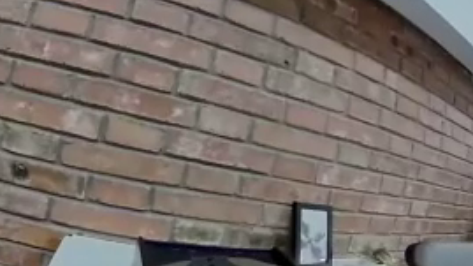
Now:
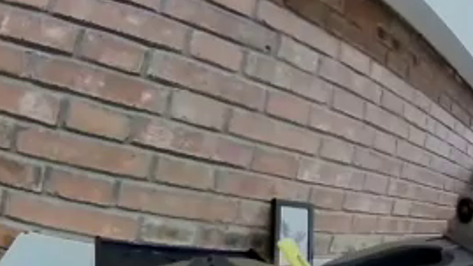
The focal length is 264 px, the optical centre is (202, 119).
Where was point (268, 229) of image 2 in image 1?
[289, 230]
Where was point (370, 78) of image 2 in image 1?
[384, 85]
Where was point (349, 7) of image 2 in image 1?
[362, 19]
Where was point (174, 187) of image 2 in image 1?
[204, 193]
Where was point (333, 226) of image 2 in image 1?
[351, 227]
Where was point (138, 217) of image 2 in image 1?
[171, 220]
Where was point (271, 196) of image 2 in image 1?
[292, 199]
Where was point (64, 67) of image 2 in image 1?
[102, 88]
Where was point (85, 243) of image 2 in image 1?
[125, 245]
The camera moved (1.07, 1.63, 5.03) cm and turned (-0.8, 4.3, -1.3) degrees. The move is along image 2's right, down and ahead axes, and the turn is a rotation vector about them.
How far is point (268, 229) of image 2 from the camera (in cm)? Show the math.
Same point in image 1: (289, 230)
Lens distortion: too large to triangulate
Estimated depth: about 53.9 cm
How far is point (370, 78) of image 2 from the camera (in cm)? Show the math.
Same point in image 1: (384, 85)
Lens distortion: too large to triangulate
Estimated depth: about 62.2 cm
